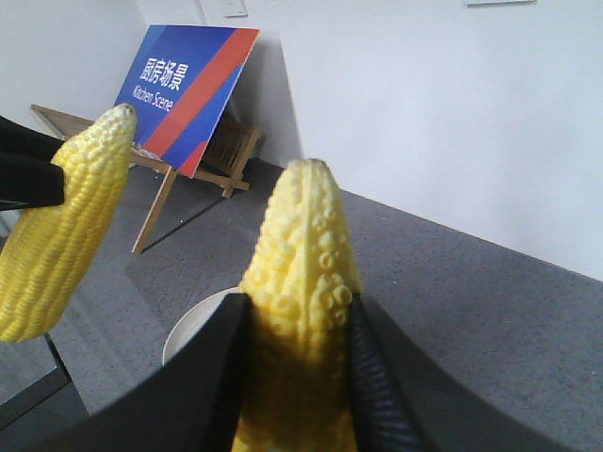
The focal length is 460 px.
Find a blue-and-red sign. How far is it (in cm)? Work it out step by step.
Position in the image: (187, 66)
Endpoints: (149, 149), (205, 26)
Size in the image = √((205 - 149)² + (149 - 26)²) = 135 px
Physical size ≈ 29.3 cm
Depth = focal length × physical size / size in the image = 460 × 29.3 / 135 = 99.8 cm
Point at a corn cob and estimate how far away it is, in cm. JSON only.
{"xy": [53, 244], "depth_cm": 26.6}
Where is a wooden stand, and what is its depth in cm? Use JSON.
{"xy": [233, 141], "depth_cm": 113.4}
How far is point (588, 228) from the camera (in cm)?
59.8
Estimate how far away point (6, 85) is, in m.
1.130
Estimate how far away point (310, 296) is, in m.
0.106
